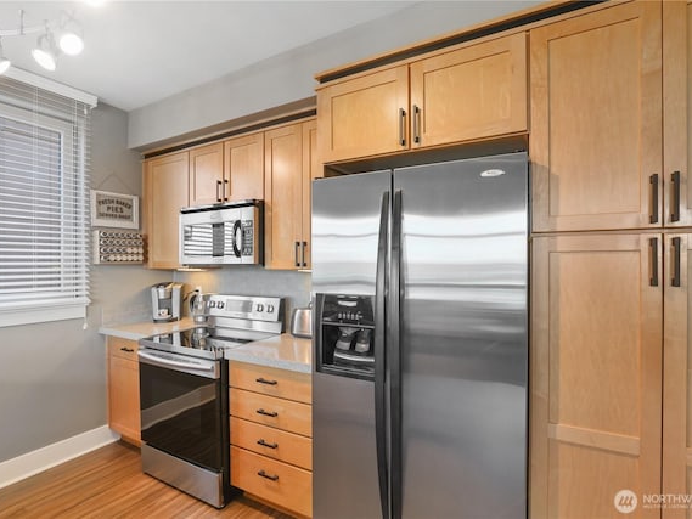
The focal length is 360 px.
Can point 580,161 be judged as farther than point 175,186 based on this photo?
No

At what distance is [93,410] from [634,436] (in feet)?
11.0

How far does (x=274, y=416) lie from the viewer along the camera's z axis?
1954 mm

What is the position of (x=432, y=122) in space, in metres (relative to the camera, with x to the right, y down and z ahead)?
(0.38, -0.60, 1.60)

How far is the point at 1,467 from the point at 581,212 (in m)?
3.52

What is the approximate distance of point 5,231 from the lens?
232 centimetres

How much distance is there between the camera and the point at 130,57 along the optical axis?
7.28 feet

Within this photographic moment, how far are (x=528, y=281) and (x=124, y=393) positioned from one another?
9.47 ft

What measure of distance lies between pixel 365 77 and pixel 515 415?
1.59 m

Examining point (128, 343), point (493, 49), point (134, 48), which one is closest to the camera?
point (493, 49)

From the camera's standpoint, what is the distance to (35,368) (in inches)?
96.6

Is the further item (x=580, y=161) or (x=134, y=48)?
(x=134, y=48)

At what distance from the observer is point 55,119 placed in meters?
2.59

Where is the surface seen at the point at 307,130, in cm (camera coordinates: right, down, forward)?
(-25, -81, 228)

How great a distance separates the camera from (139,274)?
3.14 metres

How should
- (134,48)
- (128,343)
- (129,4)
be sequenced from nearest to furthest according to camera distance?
(129,4) → (134,48) → (128,343)

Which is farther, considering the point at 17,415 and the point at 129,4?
the point at 17,415

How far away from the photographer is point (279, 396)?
6.37 ft

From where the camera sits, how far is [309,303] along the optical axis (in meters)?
2.61

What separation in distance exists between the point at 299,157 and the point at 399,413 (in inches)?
63.2

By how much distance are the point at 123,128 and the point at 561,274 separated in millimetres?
3349

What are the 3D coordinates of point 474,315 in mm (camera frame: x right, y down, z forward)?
(483, 210, 1380)

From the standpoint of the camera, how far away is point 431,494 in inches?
57.7
